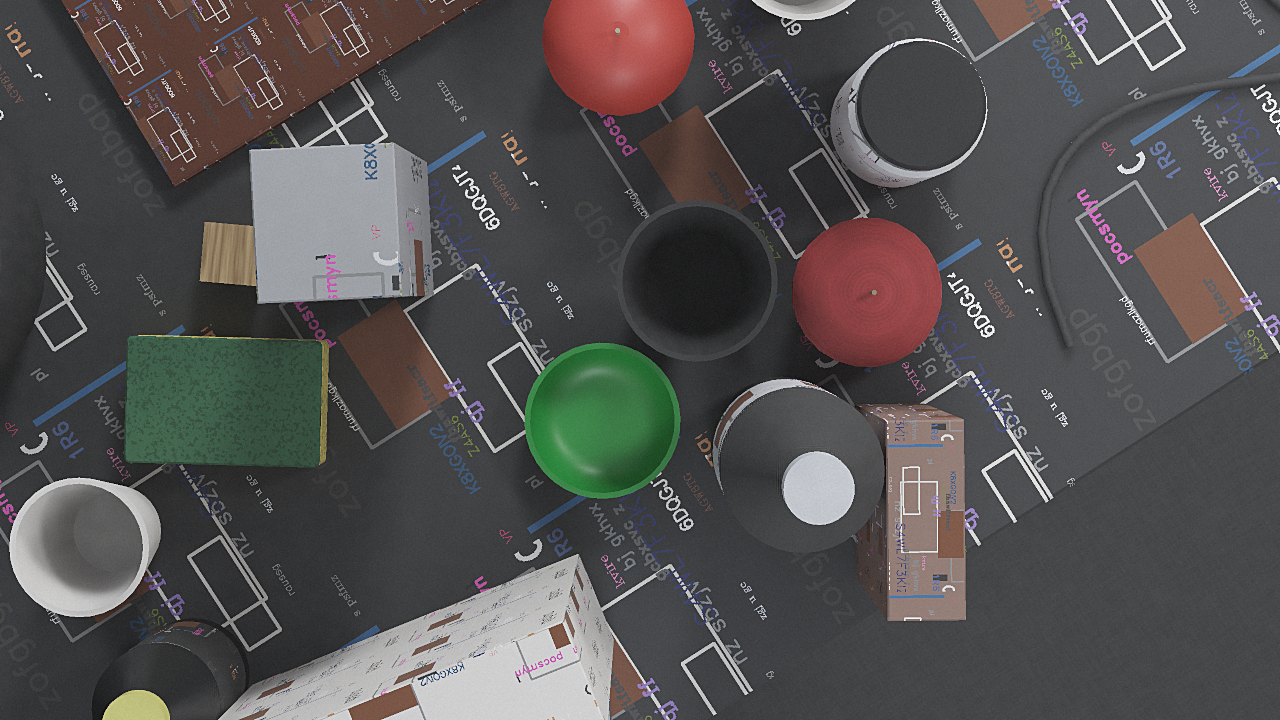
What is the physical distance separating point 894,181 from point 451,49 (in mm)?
250

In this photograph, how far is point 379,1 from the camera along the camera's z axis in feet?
4.70

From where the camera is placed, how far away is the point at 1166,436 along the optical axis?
2229 mm

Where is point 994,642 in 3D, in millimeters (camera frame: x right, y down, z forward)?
(291, 232, 2233)

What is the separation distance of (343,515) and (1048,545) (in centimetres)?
92.6

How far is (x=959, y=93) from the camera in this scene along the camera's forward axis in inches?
50.96

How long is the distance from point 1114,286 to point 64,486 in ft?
1.82

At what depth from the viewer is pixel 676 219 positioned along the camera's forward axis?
1.40m

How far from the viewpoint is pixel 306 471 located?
144.9cm

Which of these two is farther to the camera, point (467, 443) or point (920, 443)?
point (467, 443)

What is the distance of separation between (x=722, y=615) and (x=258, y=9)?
40.4 centimetres

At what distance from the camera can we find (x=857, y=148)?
4.364 ft

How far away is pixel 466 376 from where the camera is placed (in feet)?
4.75

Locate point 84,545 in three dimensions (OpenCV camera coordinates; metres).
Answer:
(-0.295, 0.099, 1.446)

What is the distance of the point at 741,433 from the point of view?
49.35 inches

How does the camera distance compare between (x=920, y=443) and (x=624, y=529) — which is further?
(x=624, y=529)
